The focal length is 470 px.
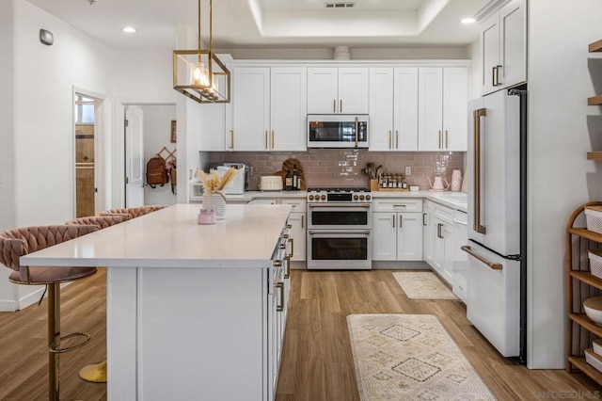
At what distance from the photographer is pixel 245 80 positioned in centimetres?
571

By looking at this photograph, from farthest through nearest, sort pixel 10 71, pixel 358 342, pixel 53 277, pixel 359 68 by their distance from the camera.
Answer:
pixel 359 68 → pixel 10 71 → pixel 358 342 → pixel 53 277

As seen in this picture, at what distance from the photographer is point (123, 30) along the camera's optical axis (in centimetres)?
519

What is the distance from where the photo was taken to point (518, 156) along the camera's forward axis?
288 cm

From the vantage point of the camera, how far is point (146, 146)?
7.88 meters

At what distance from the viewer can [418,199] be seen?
5.52 meters

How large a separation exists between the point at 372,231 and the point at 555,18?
10.6 ft

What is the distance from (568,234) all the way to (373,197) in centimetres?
290

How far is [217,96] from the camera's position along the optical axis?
324 centimetres

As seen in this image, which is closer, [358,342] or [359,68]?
[358,342]

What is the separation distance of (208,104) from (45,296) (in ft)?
8.96

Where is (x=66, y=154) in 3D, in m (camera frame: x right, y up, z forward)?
(-2.41, 0.47, 4.85)

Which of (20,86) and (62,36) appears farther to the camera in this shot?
(62,36)

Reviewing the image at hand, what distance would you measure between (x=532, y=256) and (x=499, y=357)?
0.72m

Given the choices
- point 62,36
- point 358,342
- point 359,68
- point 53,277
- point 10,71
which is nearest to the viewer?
point 53,277

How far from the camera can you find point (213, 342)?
6.38 ft

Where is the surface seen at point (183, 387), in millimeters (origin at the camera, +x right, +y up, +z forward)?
(-485, -773, 1955)

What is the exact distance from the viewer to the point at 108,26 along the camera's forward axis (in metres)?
5.05

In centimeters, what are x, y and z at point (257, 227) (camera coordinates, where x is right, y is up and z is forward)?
(-25, -16, 273)

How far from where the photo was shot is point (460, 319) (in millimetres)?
3814

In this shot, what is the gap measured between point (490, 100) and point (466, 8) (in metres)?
1.80

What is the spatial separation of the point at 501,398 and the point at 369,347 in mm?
923

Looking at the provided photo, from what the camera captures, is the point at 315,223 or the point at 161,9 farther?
the point at 315,223
